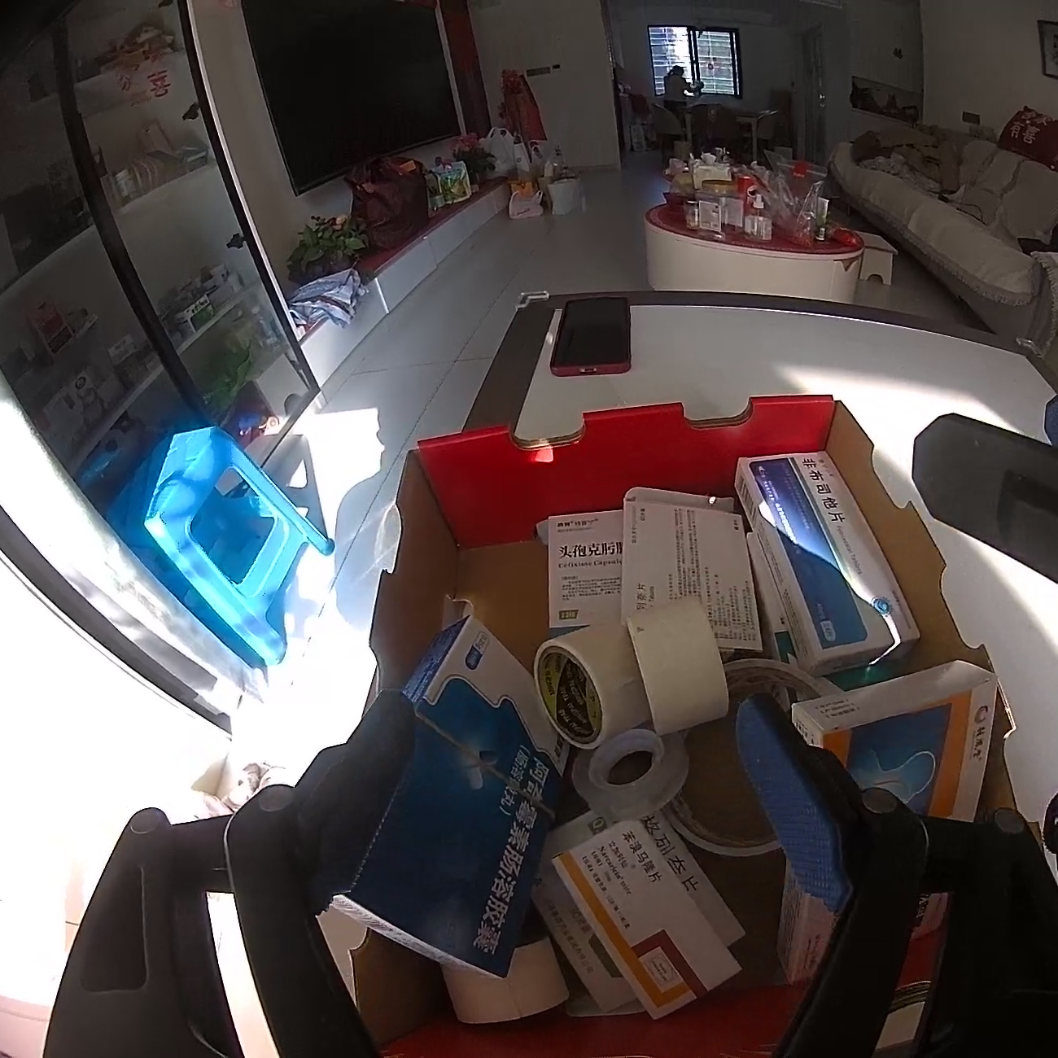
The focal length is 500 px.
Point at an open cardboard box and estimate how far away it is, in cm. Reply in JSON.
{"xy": [624, 464], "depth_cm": 26.5}
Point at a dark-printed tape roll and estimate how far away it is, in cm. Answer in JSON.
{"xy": [583, 684], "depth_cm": 19.8}
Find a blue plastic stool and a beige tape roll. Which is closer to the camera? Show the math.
Blue plastic stool: pixel (216, 530), depth: about 91.7 cm
Beige tape roll: pixel (681, 660), depth: about 17.7 cm
Depths: 17.7 < 91.7
Answer: beige tape roll
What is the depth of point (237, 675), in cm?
77.6
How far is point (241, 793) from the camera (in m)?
0.71
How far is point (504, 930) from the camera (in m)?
0.13
